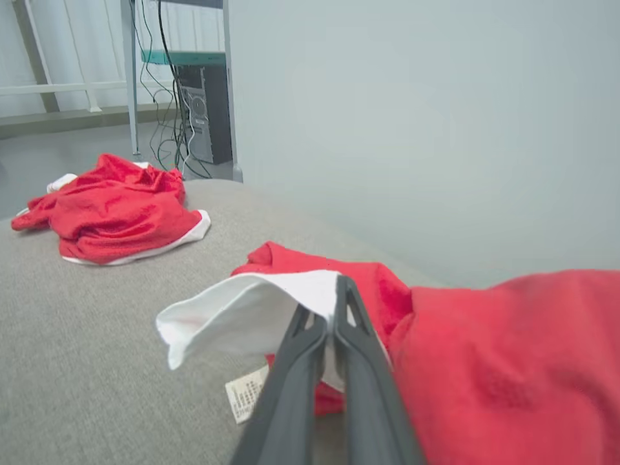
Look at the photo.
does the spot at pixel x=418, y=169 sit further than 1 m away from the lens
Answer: No
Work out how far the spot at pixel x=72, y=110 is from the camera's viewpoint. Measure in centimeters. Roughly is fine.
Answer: Approximately 232 cm
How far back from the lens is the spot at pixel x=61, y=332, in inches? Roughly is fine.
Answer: Approximately 9 in
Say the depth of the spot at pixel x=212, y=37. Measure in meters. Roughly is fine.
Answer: Approximately 2.31 m
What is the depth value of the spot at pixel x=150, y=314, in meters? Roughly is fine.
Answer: Approximately 0.26 m
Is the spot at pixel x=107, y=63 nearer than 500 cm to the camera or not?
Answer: Yes
